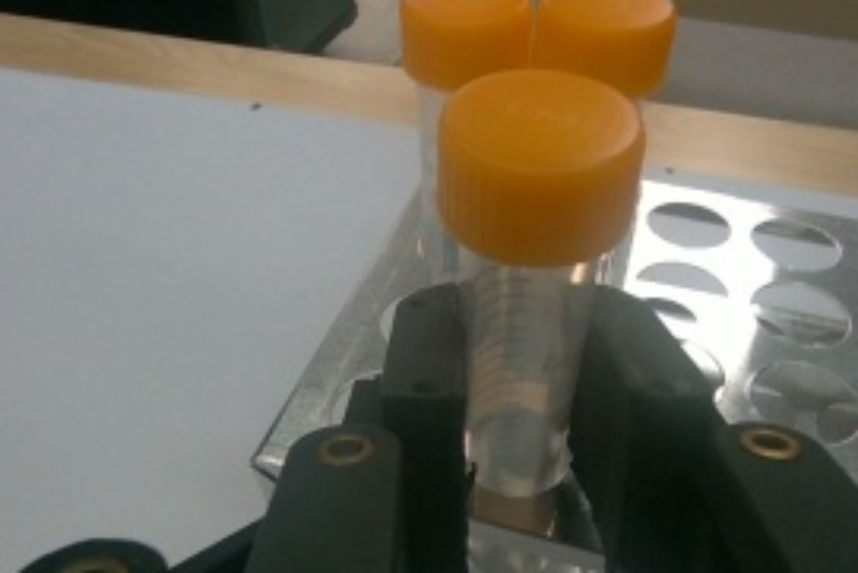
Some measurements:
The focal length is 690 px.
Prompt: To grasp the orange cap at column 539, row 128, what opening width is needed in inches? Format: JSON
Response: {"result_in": 0.7}

